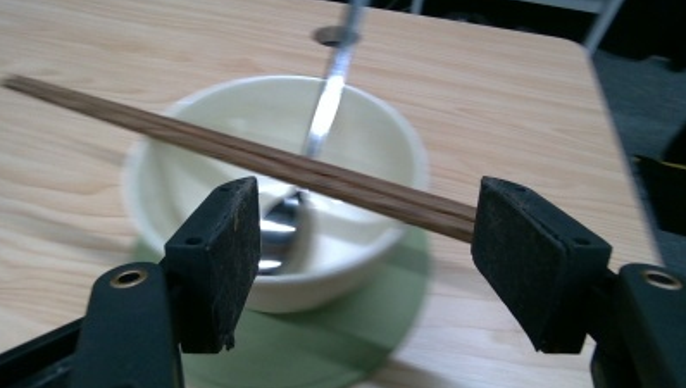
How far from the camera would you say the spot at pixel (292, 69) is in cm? 33.4 centimetres
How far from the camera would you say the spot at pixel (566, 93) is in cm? 32.7 centimetres
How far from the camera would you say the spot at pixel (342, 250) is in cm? 19.0 centimetres
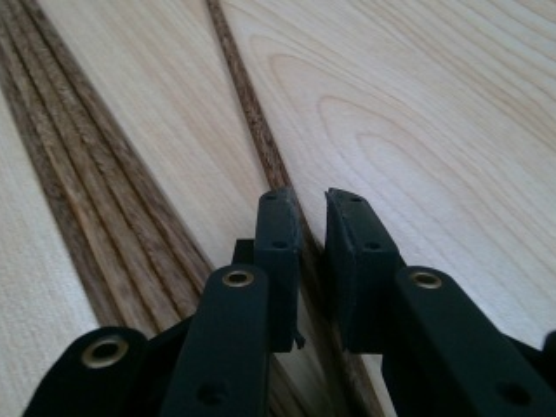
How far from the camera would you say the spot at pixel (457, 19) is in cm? 15.6 centimetres
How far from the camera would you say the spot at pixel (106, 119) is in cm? 13.6 centimetres
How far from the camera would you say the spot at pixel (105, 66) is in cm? 15.4 centimetres
